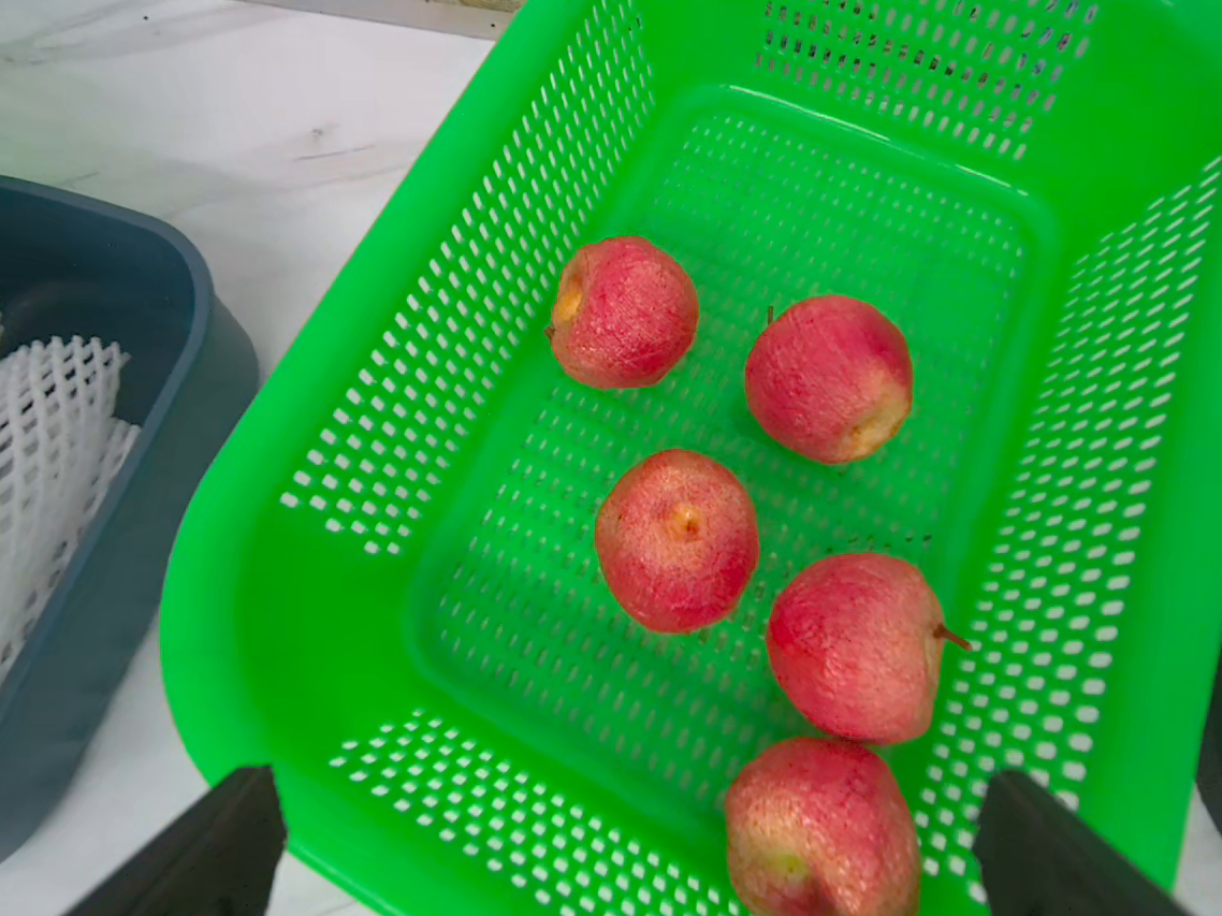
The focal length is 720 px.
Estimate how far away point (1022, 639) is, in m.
0.23
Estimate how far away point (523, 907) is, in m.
0.17
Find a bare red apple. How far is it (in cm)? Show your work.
Position in the image: (825, 846)
Edge pixels: (728, 855), (919, 842)
Span in pixels = √((919 − 728)² + (855 − 842)²) = 191 px
Real span ≈ 5.6 cm
Distance from the camera = focal length × real span ÷ span in pixels = 720 × 5.6 ÷ 191 = 21.1 cm
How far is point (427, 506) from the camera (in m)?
0.29
